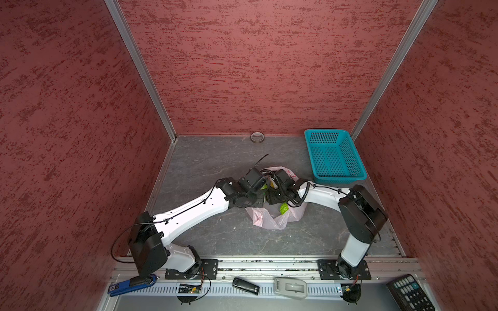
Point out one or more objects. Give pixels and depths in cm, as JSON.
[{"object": "black calculator keypad", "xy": [406, 292], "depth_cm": 69.5}, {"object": "aluminium front rail", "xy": [245, 269], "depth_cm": 76.6}, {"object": "black remote stick", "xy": [237, 283], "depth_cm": 68.9}, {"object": "grey plastic handle device", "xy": [296, 288], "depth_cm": 69.4}, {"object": "teal plastic basket", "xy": [335, 158], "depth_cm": 113.0}]
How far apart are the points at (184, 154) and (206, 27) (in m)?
0.679
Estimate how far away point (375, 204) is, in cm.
50.7
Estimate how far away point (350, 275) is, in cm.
66.5
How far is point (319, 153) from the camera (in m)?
1.154
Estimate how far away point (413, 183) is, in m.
0.801
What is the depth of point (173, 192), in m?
0.977
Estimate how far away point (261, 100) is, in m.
1.059
